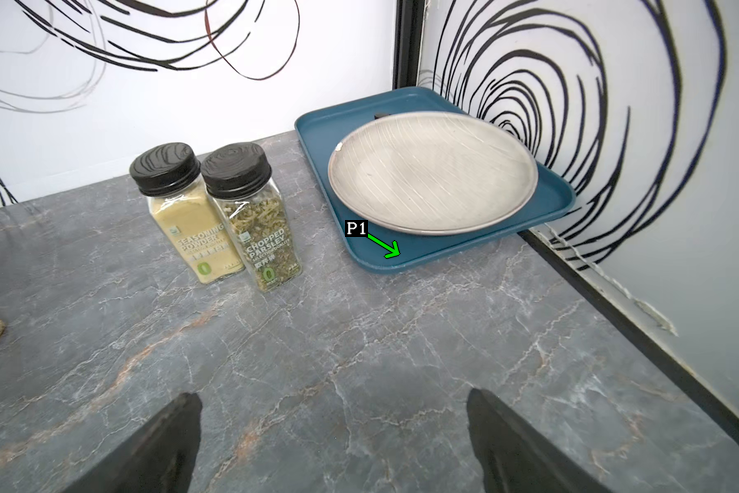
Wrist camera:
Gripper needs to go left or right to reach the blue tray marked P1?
To bring the tool in line with the blue tray marked P1, nudge it right.
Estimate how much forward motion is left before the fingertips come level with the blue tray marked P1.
The gripper's remaining advance to be level with the blue tray marked P1 is 15.2cm.
